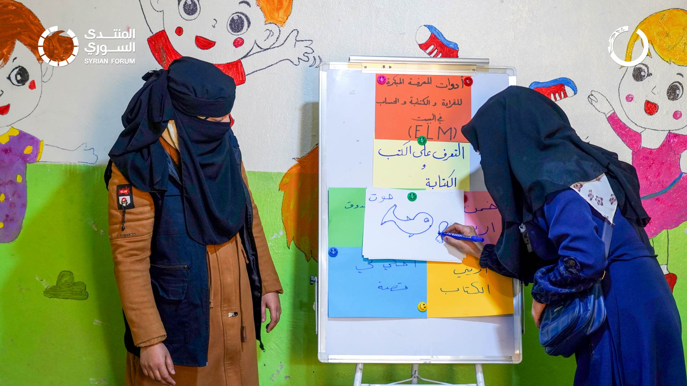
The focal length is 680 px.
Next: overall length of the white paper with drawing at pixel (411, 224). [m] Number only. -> 0.29
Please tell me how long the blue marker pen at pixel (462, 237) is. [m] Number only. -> 0.13
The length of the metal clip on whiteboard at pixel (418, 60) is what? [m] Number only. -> 0.43
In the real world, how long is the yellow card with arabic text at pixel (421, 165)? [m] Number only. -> 0.29
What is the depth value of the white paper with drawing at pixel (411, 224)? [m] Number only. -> 2.00
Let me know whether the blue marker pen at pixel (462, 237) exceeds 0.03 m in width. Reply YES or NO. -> NO
